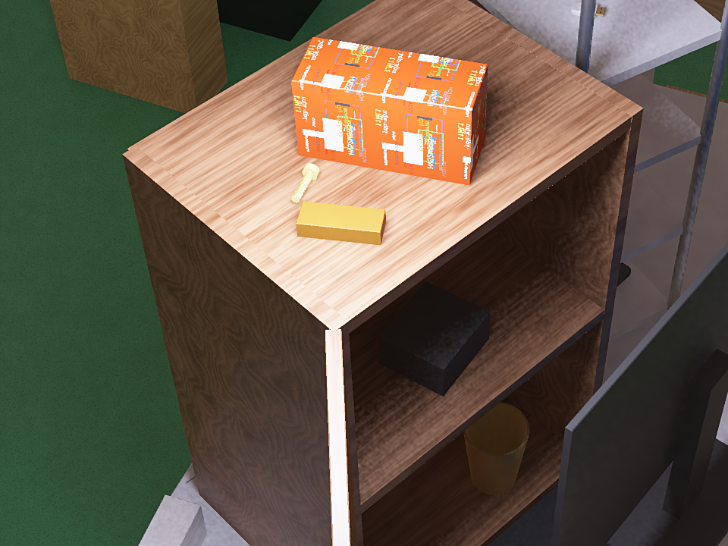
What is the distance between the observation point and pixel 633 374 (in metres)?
1.379

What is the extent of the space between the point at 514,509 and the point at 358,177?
0.614 m

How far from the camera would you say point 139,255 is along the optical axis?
128.05 inches

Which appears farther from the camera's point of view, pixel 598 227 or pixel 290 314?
pixel 598 227

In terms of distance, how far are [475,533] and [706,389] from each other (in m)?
0.362

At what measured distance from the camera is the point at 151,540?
1.705 metres

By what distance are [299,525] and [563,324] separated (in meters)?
0.372

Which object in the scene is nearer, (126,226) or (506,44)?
(506,44)

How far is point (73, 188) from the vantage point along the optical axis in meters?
3.408

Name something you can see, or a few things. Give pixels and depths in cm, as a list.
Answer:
- cup (497, 439): 179.8 cm
- block (341, 223): 127.5 cm

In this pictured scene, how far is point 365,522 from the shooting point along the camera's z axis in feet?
5.803

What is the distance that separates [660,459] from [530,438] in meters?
0.237

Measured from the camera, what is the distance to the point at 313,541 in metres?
1.568

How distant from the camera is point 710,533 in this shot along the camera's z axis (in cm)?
174.8

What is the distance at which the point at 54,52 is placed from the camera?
3.753 metres

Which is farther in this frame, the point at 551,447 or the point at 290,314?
the point at 551,447

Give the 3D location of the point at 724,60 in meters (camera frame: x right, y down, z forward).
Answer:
(0.422, -0.249, 1.648)

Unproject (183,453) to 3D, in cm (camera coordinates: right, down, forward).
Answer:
(-36.8, 37.0, 288.2)
